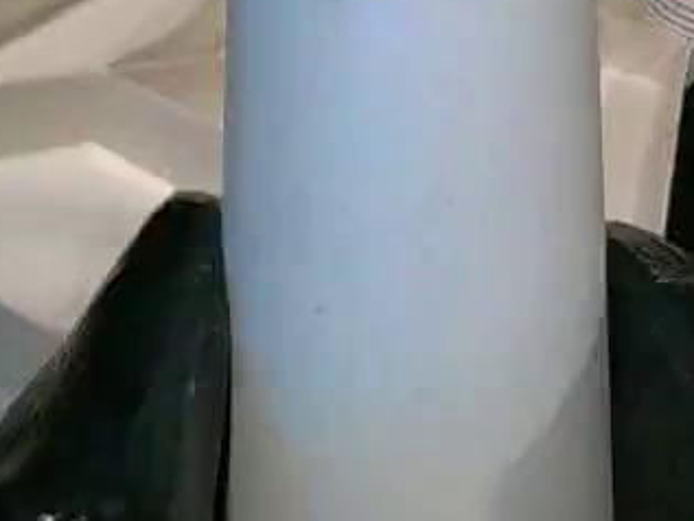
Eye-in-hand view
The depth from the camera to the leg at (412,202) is 9 cm.
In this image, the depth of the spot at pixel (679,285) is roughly 9 cm.
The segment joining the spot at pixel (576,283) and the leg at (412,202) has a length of 2 cm.
